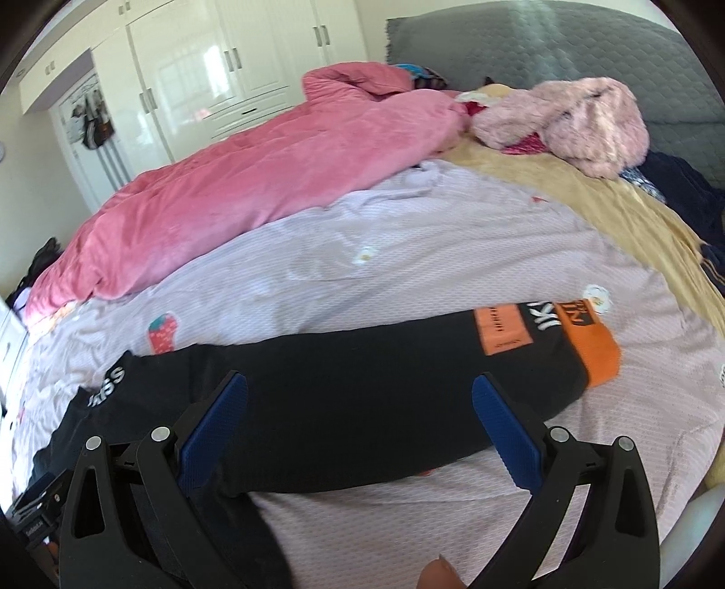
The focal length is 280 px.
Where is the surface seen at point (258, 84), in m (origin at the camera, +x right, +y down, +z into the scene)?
(-0.871, -1.836, 1.739)

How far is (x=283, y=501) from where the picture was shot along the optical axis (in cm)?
15.1

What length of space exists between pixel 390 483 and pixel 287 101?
2670 mm

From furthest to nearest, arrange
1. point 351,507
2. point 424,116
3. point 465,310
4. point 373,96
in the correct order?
point 373,96 > point 424,116 > point 465,310 > point 351,507

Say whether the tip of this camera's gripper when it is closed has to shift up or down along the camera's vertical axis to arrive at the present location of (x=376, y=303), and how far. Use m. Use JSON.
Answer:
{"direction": "up", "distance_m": 0.032}

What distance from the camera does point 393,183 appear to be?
42.5 centimetres

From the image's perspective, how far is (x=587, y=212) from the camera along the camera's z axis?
12.60 inches

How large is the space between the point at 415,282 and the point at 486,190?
0.726ft

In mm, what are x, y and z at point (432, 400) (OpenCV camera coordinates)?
(53, 76, 192)

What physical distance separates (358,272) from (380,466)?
0.199 meters

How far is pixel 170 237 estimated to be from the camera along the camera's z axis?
13.31 inches

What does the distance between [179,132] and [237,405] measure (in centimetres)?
265.4

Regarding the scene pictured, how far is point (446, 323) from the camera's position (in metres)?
0.238

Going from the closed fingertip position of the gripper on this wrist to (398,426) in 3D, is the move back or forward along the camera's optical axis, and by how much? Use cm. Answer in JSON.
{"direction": "forward", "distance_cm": 5.3}

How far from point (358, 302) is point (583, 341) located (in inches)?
8.49

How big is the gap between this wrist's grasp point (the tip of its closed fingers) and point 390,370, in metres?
0.093

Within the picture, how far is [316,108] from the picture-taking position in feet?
2.636

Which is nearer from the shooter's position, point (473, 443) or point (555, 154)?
point (473, 443)

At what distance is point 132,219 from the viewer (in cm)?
36.5

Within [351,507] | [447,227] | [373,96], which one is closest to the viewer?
[351,507]

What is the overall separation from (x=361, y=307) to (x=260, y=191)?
0.235 m

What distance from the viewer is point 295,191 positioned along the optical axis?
0.380 m

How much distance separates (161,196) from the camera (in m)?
0.374

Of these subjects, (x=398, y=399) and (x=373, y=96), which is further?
(x=373, y=96)

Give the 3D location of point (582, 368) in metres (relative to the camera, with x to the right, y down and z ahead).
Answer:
(0.173, 0.054, 0.160)

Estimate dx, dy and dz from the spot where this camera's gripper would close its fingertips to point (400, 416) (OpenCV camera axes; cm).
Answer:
(2.8, 4.9, 5.9)

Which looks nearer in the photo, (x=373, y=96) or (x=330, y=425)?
(x=330, y=425)
